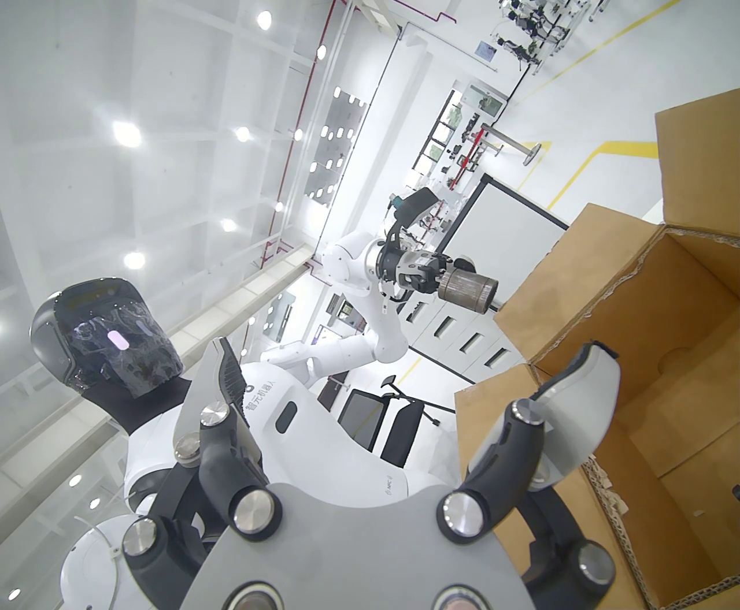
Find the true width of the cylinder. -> That'd be about 2.0 in.
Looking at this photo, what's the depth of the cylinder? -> The camera is 15.6 in from the cylinder.
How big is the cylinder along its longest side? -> I make the cylinder about 3.0 in.
